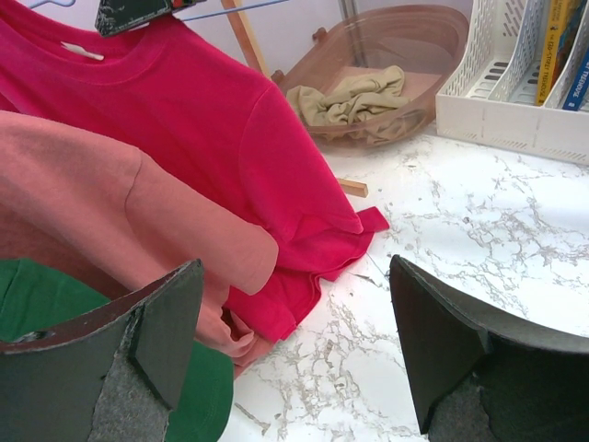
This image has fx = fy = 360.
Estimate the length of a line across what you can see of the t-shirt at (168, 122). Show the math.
Physical span ≈ 45.5 cm
Edges: (53, 21), (338, 272)
Apparent span = √((338 − 53)² + (272 − 21)²) = 380 px
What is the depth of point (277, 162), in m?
0.405
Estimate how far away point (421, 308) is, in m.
0.109
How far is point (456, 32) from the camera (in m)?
0.707
